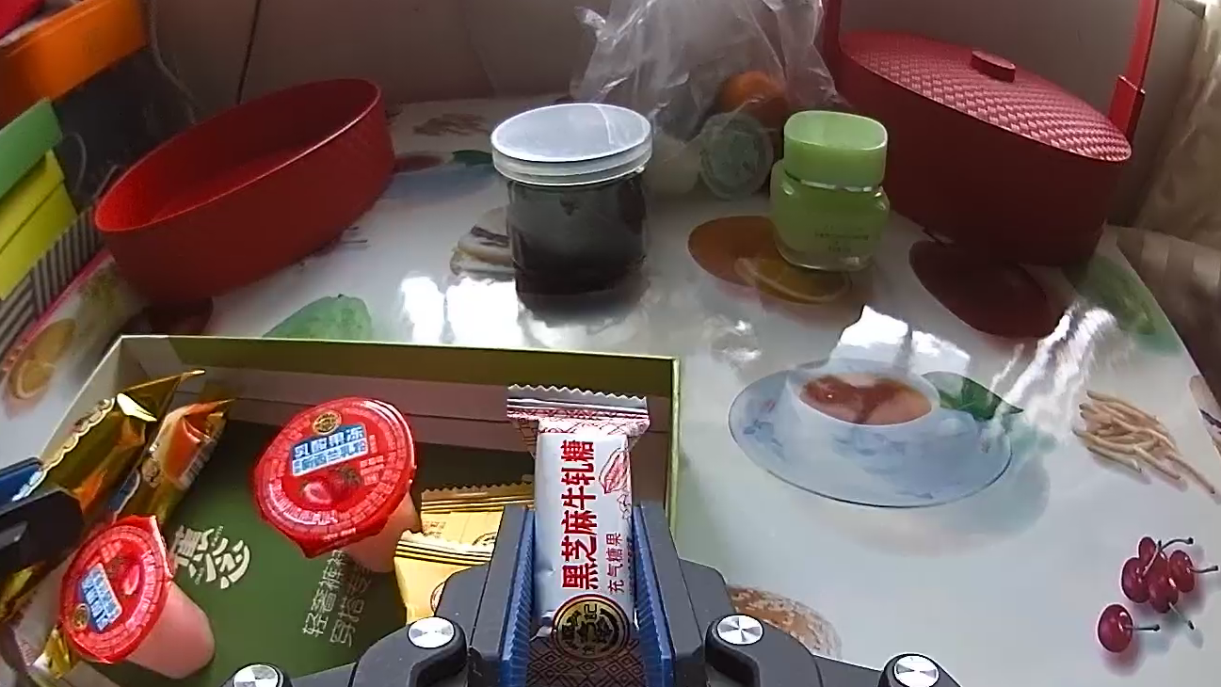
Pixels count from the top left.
How about the dark jar located at column 570, row 164, does it exceed 3 in across? Yes or no? Answer: No.
